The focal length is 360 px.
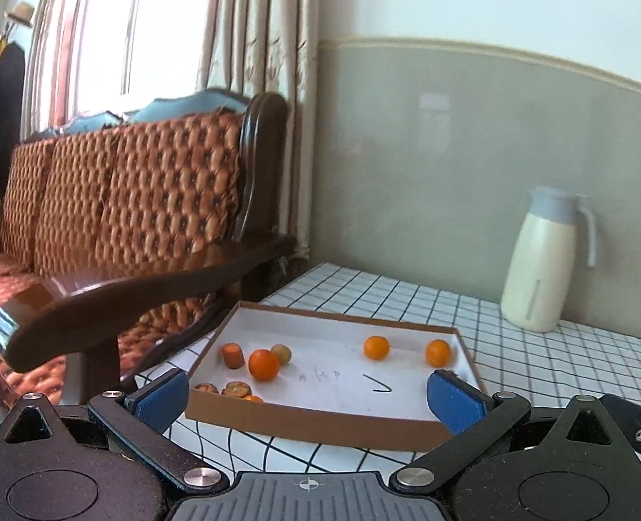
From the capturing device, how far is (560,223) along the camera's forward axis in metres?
0.559

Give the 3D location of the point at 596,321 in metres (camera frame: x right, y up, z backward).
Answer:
(0.645, -0.129, -0.660)

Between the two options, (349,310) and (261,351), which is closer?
(261,351)

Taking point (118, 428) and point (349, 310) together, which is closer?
point (118, 428)

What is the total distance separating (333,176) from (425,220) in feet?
0.801

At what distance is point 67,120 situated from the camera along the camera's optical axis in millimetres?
1472

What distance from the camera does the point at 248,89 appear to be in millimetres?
818

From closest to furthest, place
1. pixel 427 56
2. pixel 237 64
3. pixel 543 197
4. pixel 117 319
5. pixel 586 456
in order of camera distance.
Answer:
pixel 586 456 < pixel 117 319 < pixel 543 197 < pixel 427 56 < pixel 237 64

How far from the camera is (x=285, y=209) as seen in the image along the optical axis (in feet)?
2.915

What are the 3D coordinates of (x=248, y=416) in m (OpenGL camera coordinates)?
(-0.072, -0.156, -0.336)

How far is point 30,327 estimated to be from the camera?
299mm

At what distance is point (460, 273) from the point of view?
0.790 meters

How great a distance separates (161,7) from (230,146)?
92.8 centimetres

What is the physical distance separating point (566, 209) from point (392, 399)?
1.548ft

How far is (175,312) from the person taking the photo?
2.630ft

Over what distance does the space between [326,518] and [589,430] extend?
0.078 m

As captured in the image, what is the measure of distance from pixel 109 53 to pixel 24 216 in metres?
0.823

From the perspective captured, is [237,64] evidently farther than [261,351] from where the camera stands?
Yes

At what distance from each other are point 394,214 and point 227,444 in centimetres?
63.9

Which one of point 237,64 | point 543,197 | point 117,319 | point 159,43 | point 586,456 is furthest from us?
point 159,43

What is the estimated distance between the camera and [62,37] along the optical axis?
1.271 metres

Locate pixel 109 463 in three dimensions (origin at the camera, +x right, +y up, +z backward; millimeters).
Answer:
(-42, -39, -55)

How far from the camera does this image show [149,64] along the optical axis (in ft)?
3.817
